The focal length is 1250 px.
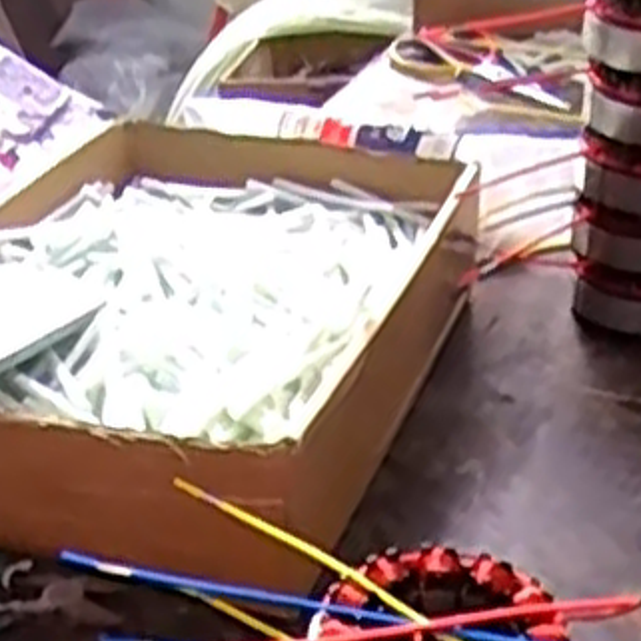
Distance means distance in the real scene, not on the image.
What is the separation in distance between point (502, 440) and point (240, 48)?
0.937 m

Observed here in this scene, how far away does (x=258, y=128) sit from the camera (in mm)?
797

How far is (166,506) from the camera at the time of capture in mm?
517

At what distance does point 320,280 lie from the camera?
663mm

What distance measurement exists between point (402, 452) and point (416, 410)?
3.7cm

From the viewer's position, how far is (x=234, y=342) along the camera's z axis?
1.980 ft

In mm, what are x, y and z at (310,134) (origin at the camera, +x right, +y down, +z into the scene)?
(-6, -115, 784)

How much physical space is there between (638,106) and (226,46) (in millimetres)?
926

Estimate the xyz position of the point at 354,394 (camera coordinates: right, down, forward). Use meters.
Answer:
(0.014, 0.032, 0.538)

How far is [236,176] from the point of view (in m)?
0.767

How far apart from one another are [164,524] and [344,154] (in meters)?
0.316

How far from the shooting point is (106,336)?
0.598 m

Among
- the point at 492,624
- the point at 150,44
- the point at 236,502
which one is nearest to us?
the point at 492,624

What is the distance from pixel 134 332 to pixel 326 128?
0.230m

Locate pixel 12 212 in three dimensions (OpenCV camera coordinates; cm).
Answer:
(-17.1, -6.0, 69.7)

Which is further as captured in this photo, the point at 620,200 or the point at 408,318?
the point at 620,200

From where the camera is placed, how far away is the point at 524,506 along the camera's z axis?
594 millimetres

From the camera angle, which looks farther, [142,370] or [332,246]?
[332,246]

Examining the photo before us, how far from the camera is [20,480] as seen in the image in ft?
1.739

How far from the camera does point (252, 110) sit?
80.3 cm

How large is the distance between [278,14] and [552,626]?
1.160 meters

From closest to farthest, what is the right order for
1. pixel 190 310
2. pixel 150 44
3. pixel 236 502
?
pixel 236 502, pixel 190 310, pixel 150 44

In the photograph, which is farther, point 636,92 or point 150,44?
point 150,44
